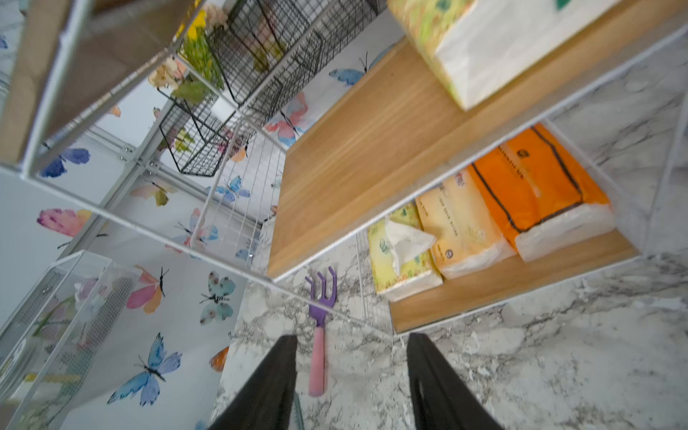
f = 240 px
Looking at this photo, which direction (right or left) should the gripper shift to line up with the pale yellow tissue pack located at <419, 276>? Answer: right
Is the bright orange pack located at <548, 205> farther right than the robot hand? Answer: yes
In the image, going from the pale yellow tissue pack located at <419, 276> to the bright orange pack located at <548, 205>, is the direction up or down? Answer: up
